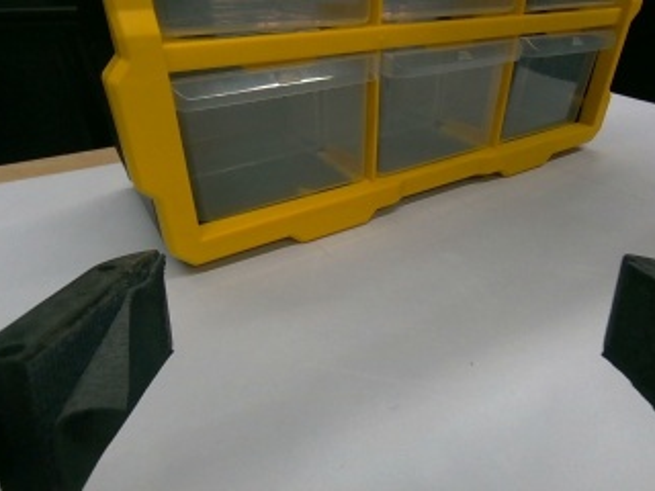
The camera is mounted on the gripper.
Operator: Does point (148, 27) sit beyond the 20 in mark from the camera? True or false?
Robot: false
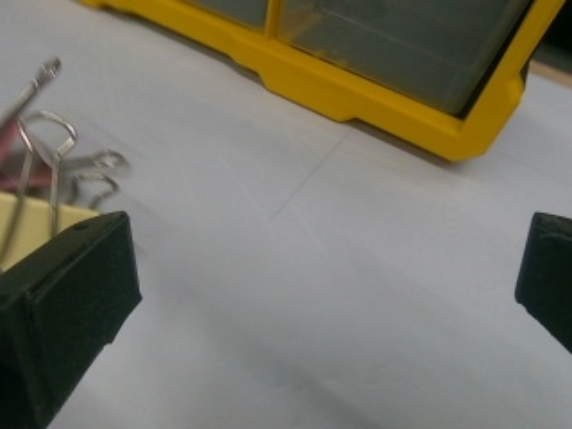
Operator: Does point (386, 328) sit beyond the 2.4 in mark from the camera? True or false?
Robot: true
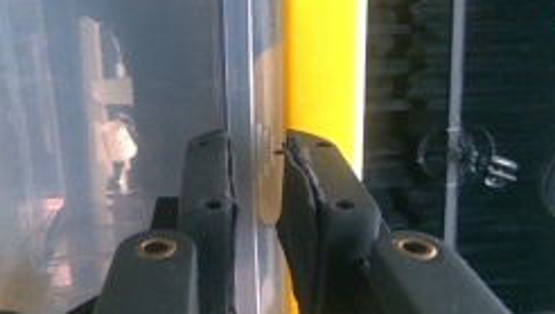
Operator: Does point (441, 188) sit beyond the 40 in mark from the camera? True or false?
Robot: true
